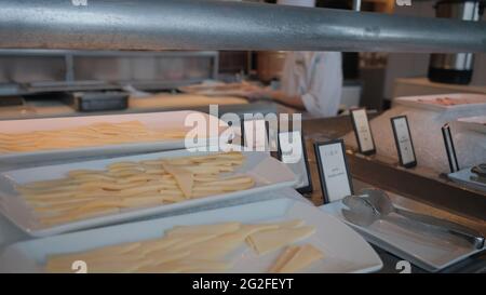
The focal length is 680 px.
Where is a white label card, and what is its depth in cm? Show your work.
Position in the image: (334, 172)
Opposite edges: (329, 144), (339, 199)
Size in pixels = √((339 − 329)² + (199 − 144)²) = 56 px
Actual size ≈ 9.0 cm
Distance = focal length × actual size ÷ size in pixels = 680 × 9.0 ÷ 56 = 109.3 cm
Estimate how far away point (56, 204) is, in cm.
87.2
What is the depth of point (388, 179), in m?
1.236
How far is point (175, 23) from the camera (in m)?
0.859
